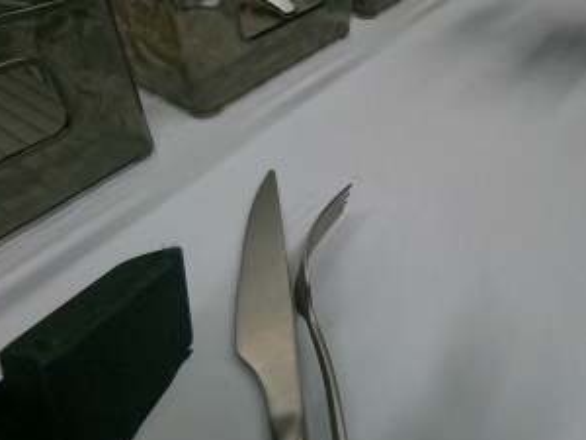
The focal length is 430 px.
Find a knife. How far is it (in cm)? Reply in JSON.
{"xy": [266, 339], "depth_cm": 15.1}
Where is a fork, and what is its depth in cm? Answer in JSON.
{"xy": [331, 214], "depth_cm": 18.6}
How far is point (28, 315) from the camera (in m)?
0.153
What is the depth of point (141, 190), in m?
0.198
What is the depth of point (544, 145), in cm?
24.7
